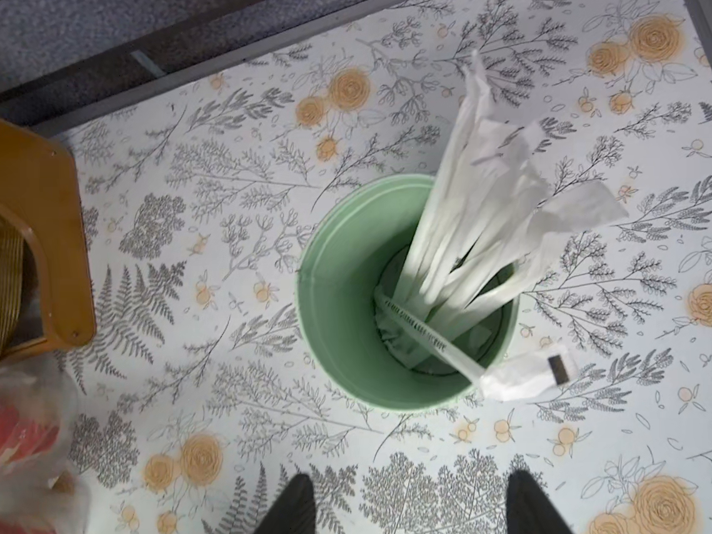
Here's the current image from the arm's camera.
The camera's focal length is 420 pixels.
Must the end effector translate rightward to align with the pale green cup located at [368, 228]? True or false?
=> false
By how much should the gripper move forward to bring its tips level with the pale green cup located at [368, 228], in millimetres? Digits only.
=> 158
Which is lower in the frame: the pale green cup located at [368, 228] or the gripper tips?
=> the gripper tips
